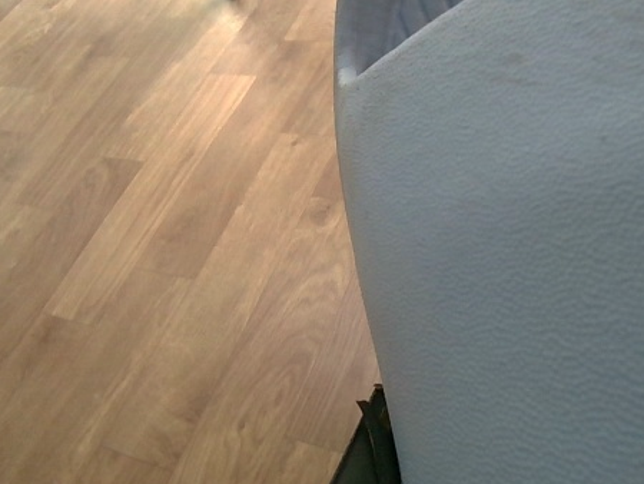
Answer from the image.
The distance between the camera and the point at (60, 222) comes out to 100.9 cm.
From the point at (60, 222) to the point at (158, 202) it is 18.8 cm.
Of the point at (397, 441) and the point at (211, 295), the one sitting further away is the point at (211, 295).
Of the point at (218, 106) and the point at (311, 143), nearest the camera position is the point at (311, 143).
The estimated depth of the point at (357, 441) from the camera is 7.2 cm.
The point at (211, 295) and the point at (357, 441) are 74.5 cm apart.
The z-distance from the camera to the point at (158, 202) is 96.3 cm.
